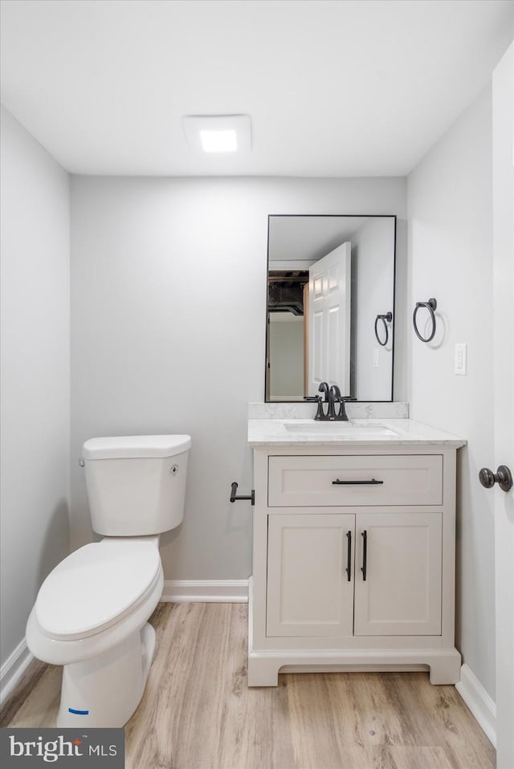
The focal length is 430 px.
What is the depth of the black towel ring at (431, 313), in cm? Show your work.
Endpoints: (429, 298), (428, 343)
Physical size ~ 19.5 cm
Size in pixels = sqrt((429 - 428)**2 + (343 - 298)**2) = 45 px
Distance from the camera = focal length * physical size / size in pixels = 430 * 19.5 / 45 = 186.3 cm
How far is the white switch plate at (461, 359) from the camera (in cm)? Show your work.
Endpoints: (461, 343), (460, 375)
Physical size ~ 12.6 cm
Size in pixels = sqrt((461 - 460)**2 + (375 - 343)**2) = 32 px
Distance from the camera = focal length * physical size / size in pixels = 430 * 12.6 / 32 = 169.3 cm
